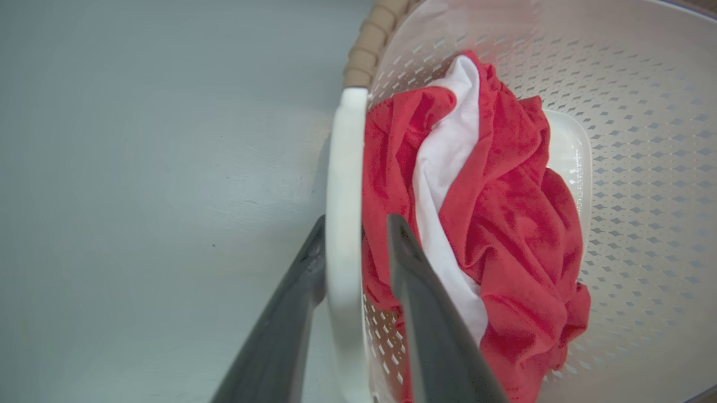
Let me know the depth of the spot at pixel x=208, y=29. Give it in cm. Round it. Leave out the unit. 19
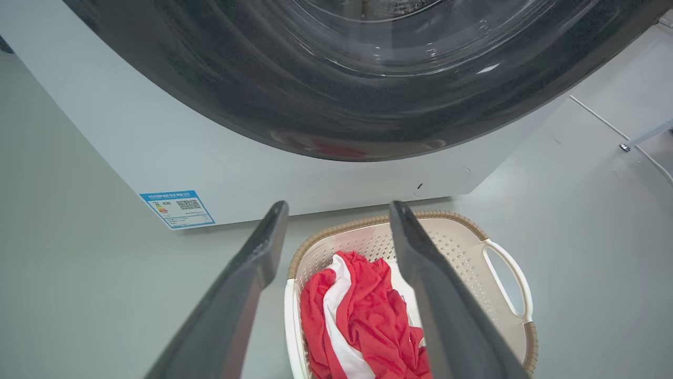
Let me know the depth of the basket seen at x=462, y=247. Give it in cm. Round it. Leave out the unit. 41
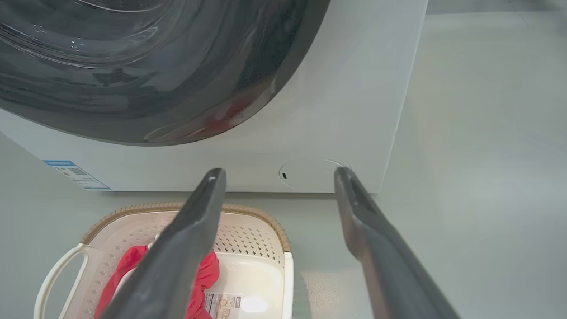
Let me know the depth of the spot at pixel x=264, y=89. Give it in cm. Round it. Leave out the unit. 28
